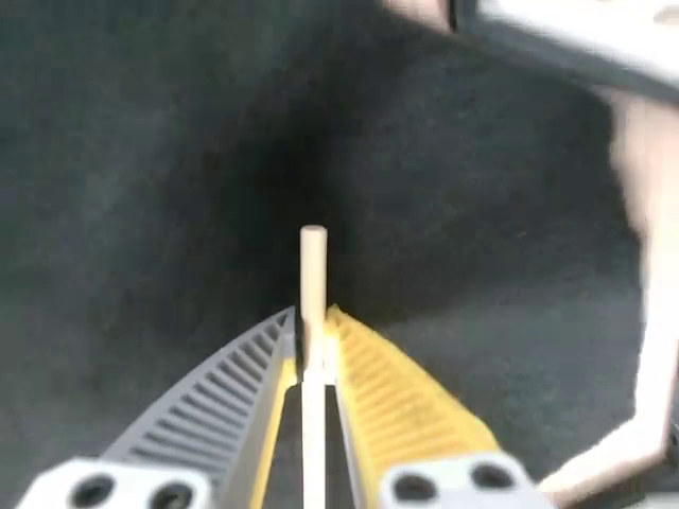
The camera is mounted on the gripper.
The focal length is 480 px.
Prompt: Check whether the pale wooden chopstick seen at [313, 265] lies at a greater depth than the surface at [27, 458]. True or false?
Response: False.

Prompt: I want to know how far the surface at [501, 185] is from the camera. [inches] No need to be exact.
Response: 5

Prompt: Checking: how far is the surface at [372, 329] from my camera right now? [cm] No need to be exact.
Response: 14

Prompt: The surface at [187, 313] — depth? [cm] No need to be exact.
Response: 14

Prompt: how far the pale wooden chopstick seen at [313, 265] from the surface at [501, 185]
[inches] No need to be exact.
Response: 2

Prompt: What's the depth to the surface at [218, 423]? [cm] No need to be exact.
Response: 9

